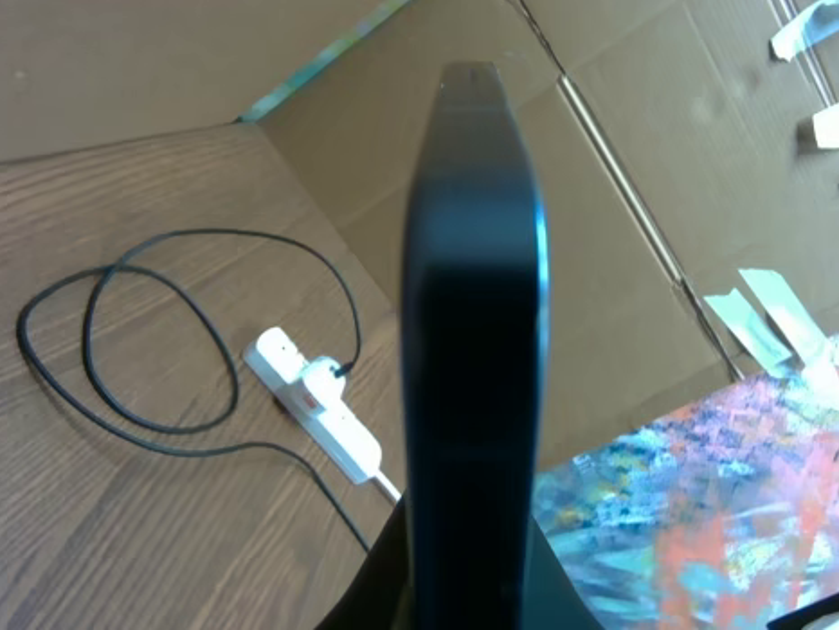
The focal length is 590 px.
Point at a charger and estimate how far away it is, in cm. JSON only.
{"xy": [306, 384], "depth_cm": 61.8}
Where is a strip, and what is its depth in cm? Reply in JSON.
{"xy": [730, 305], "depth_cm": 97.7}
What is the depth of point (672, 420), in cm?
108.5
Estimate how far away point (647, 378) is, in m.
1.040
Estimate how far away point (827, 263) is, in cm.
93.7
